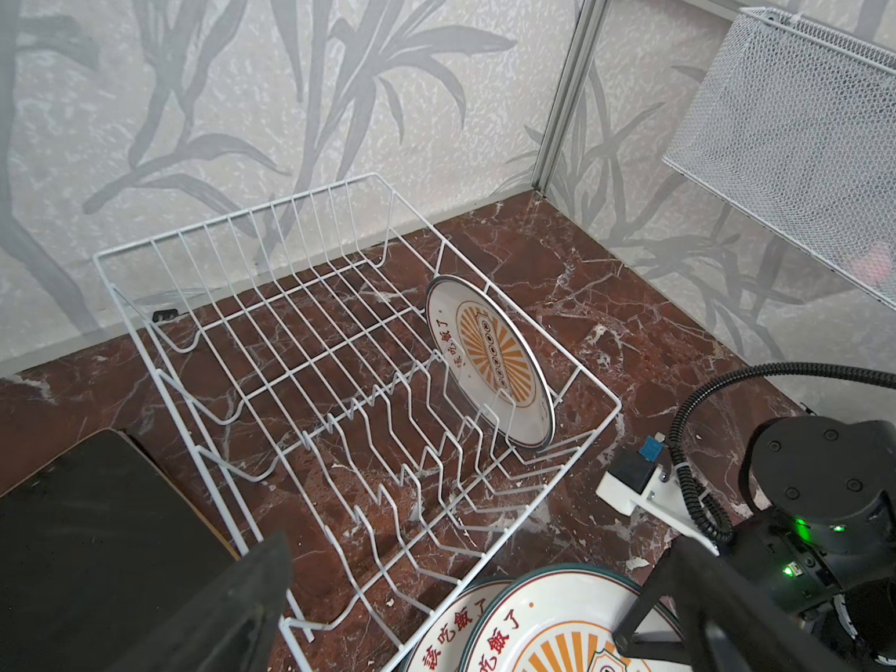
Which lateral direction increases the gripper's distance from the round white ceramic plate at (540, 639)? Format: JSON
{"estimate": "left"}
If the gripper has to reach the round white ceramic plate at (540, 639), which way should it move vertically in the image, up or down? Format: JSON
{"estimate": "down"}
If the gripper wants to steer clear of the dish rack at (343, 448), which way should it move laterally? Format: JSON
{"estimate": "right"}
Picture-wise, does getting the round white ceramic plate at (540, 639) to the dish rack at (343, 448) require moving it down or up? Format: JSON
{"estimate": "up"}
